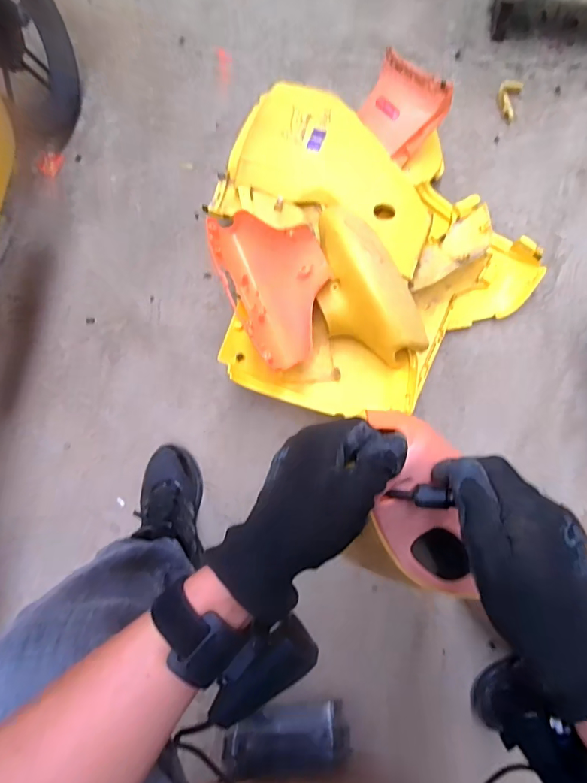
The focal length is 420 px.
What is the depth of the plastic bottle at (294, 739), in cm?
64.8
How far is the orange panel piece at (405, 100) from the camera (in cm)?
92.6
